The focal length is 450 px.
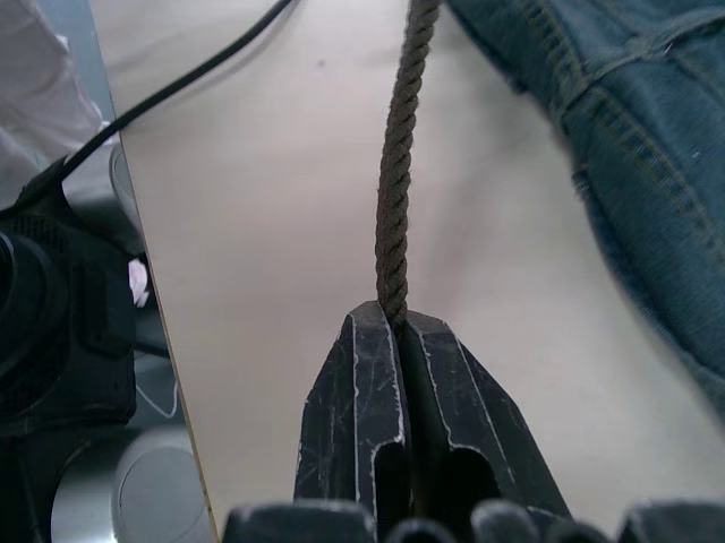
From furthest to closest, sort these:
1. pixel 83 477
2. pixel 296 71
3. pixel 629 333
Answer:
pixel 83 477 → pixel 296 71 → pixel 629 333

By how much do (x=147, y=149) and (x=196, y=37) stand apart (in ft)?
0.242

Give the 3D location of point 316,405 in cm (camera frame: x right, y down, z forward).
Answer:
(-0.7, 1.9, 6.5)

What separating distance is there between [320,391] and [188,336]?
12.5 centimetres

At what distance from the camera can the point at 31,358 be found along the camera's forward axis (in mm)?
246

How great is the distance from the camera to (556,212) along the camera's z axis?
19.8 cm

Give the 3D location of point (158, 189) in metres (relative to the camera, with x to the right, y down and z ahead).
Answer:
(-0.095, -0.039, 0.204)

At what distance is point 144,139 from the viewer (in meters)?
0.214

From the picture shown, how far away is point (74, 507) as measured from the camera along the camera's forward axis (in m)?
0.276

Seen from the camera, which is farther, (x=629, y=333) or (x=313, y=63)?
(x=313, y=63)

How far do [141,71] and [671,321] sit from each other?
27.3 cm

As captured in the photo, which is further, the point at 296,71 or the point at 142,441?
the point at 142,441

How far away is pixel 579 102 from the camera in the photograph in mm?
207

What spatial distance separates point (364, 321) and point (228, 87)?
0.191 metres

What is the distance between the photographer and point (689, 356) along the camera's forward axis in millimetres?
169

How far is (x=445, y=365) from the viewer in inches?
2.72

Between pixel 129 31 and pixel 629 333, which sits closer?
pixel 629 333

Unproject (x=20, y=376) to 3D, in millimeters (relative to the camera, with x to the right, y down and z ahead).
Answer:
(-192, 58, 247)

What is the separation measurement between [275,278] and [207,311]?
30 mm

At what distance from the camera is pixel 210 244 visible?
0.192 m

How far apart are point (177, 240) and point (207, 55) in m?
0.108

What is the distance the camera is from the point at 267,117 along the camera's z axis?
21.8 centimetres

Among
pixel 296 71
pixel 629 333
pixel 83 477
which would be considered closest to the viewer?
pixel 629 333
